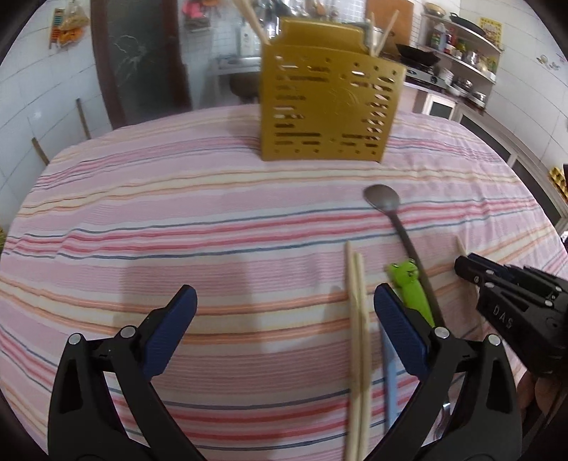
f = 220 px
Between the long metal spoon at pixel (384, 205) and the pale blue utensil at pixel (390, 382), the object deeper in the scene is the long metal spoon.
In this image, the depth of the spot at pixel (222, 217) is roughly 7 inches.
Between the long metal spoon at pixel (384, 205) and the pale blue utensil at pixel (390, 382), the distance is 6 inches.
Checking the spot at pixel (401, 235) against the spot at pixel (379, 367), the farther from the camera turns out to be the spot at pixel (401, 235).
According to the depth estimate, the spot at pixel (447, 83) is 45 inches from the camera.
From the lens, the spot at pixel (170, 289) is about 5 inches away.
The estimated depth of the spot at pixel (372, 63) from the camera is 6 inches.
